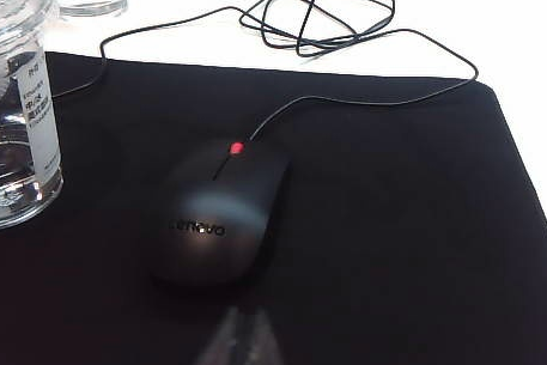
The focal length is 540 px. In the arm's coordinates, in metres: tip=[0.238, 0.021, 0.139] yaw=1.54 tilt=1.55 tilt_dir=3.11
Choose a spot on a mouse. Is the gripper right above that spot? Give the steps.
Mouse: pixel (210, 219)
Spot straight below the gripper: below the image
Gap right in the image ≈ -0.031 m
Gap up in the image ≈ 0.122 m
Image right, in the arm's axes = (cos(yaw), sin(yaw)) = (cos(1.54), sin(1.54)) = (0.031, 1.000)
Image up, in the arm's axes = (-sin(yaw), cos(yaw)) = (-1.000, 0.031)
Move = gap right * image right + gap up * image up = -0.031 * (0.031, 1.000) + 0.122 * (-1.000, 0.031) = (-0.123, -0.027) m
Target = tip + move = (0.238, 0.021) + (-0.123, -0.027) = (0.115, -0.006) m
Length of the move = sqrt((-0.123)^2 + (-0.027)^2) = 0.126 m
Lined up (within 0.02 m)? 0.126 >= 0.02, so no
